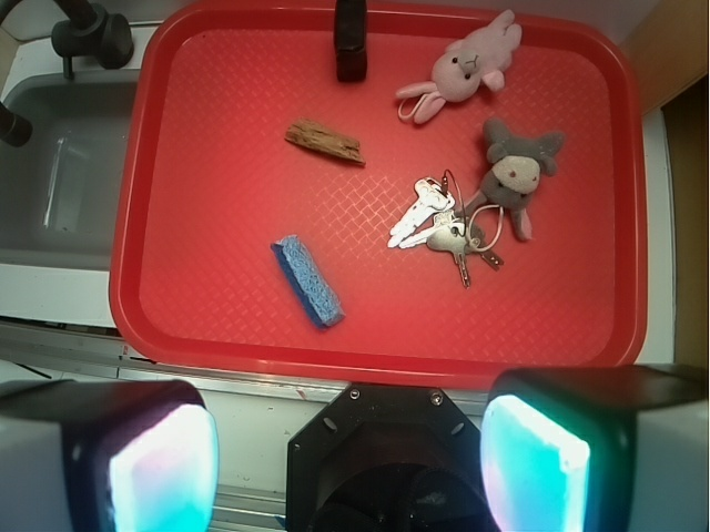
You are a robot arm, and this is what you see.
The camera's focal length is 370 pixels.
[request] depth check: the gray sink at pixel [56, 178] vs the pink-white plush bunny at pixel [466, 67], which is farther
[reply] gray sink
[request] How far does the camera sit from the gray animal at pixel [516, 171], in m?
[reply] 0.251
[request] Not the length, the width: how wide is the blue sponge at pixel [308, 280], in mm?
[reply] 23
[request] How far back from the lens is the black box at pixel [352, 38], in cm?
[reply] 26.3
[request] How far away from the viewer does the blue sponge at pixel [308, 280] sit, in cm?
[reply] 26.0
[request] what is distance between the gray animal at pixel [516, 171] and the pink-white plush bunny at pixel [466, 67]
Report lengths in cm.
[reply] 8.7
